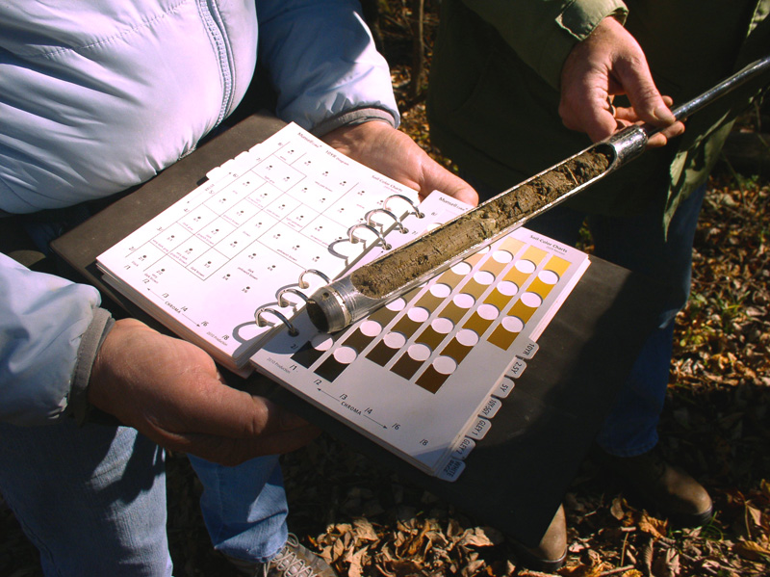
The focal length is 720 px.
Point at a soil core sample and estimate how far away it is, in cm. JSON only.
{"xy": [477, 225], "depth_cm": 52.1}
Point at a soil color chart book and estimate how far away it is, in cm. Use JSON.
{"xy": [434, 345], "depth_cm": 51.6}
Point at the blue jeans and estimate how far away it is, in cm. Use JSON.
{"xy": [655, 265], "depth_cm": 78.0}
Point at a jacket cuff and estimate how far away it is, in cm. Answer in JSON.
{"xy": [87, 364], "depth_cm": 50.3}
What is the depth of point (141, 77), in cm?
50.2
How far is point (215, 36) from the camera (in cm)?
54.4
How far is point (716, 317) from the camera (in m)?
1.10
